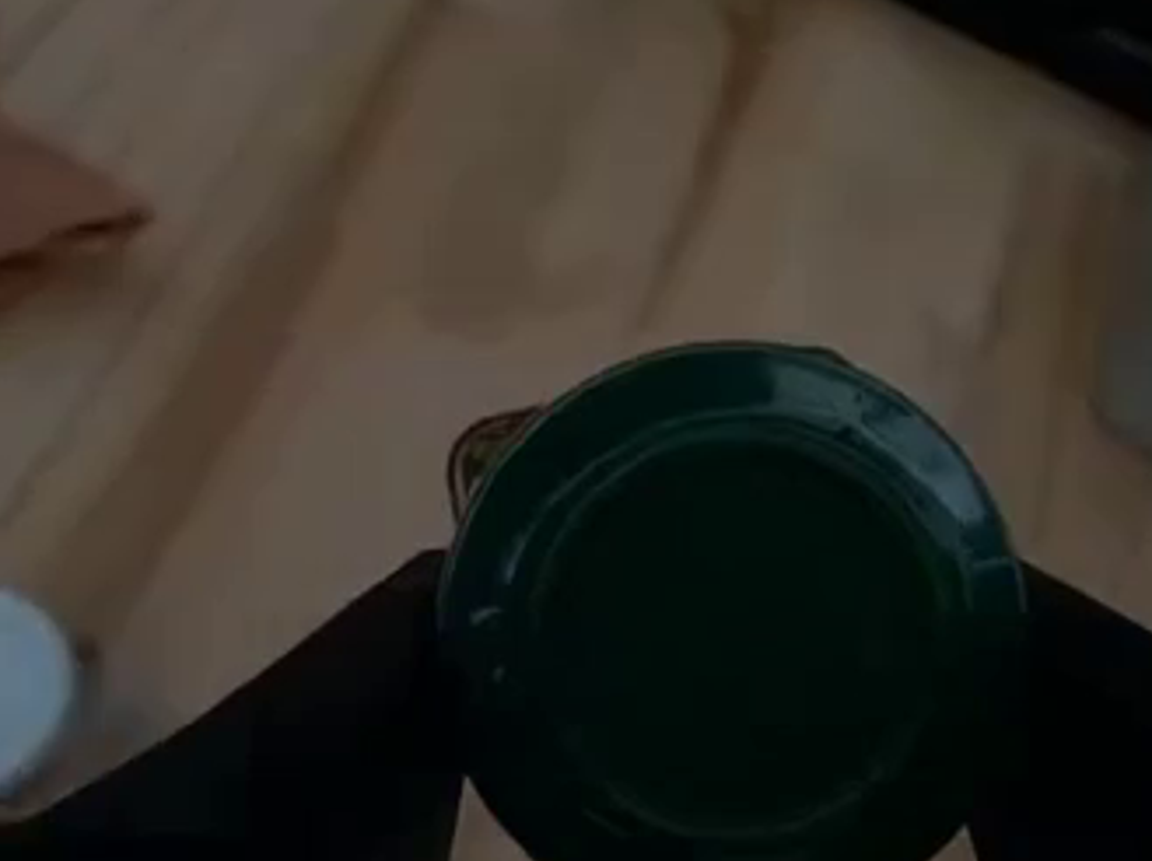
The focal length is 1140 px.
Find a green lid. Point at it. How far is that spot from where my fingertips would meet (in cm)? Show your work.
Where the fingertips would meet: pixel (694, 611), depth ≈ 11.0 cm
Green lid: pixel (733, 600), depth ≈ 8.4 cm
Forward = object depth - fingertip depth = 8.4 - 11.0 = -2.6 cm
Right of the fingertips ≈ 0.1 cm
Down from the fingertips ≈ -0.5 cm
Total distance = sqrt(forward^2 + right^2 + down^2) = sqrt((-2.6)^2 + 0.1^2 + (-0.5)^2) = 2.6 cm
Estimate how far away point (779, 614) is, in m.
0.084
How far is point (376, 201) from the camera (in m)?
0.442
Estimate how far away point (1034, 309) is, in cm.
49.7
